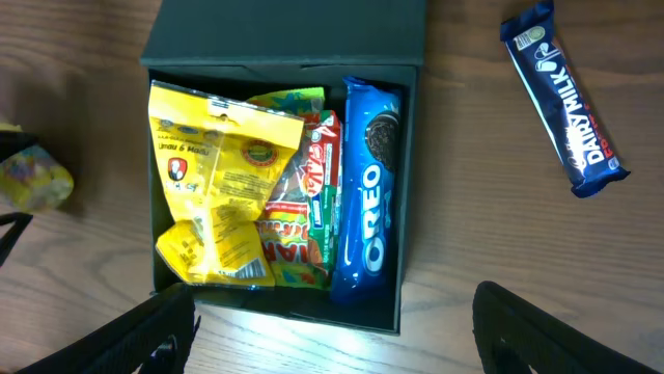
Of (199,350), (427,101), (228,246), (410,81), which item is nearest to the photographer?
(410,81)

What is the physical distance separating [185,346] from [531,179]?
278mm

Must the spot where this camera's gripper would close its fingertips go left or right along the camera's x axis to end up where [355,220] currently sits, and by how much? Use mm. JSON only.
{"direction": "right", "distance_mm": 21}

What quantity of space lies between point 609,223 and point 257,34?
30.5cm

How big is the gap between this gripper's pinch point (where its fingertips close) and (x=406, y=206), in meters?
0.141

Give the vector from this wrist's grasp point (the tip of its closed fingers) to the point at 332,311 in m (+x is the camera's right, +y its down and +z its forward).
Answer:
(0.003, 0.058, 0.155)

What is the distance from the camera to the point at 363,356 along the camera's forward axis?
1.063 feet

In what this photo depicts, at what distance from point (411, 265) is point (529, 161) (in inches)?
5.16

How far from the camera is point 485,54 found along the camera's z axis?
10.60 inches

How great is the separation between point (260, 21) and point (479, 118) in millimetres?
187

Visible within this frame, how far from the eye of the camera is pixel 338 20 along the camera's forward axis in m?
0.223

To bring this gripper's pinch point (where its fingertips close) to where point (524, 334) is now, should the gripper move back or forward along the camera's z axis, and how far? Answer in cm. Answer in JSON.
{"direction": "back", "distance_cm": 2.8}

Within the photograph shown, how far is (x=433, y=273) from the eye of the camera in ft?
0.983

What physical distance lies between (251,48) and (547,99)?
8.58 inches

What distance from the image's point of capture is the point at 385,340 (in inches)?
12.47

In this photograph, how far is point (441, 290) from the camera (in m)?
0.300

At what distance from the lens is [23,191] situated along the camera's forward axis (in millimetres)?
314

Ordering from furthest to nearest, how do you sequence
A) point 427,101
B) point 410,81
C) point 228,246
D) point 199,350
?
point 199,350, point 427,101, point 228,246, point 410,81

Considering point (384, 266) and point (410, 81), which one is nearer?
point (410, 81)

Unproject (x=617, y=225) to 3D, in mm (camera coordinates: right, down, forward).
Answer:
(229, 32, 264)

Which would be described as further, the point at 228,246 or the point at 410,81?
the point at 228,246

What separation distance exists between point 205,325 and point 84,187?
204 mm

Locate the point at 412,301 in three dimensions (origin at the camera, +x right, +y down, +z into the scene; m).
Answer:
(0.076, 0.106, 0.307)

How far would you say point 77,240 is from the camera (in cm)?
38.2

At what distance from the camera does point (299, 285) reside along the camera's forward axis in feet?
0.942

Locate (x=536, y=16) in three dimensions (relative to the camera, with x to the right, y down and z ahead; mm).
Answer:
(151, -123, 241)

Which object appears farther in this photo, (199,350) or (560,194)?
(199,350)
